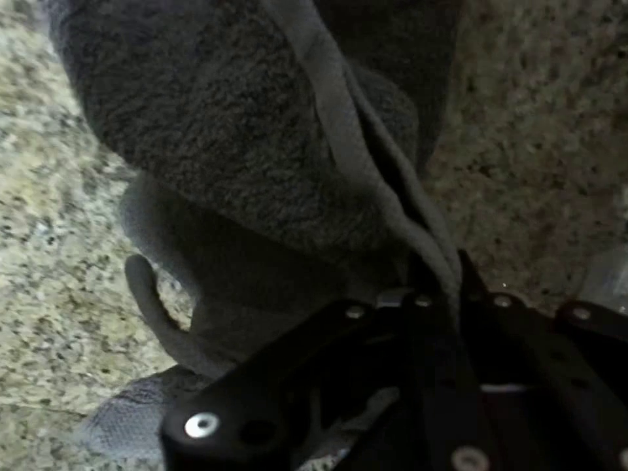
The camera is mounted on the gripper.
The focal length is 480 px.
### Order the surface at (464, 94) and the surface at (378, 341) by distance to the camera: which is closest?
The surface at (378, 341)

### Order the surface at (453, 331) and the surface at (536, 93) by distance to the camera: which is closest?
The surface at (453, 331)

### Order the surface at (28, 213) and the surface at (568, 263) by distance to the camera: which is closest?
The surface at (28, 213)

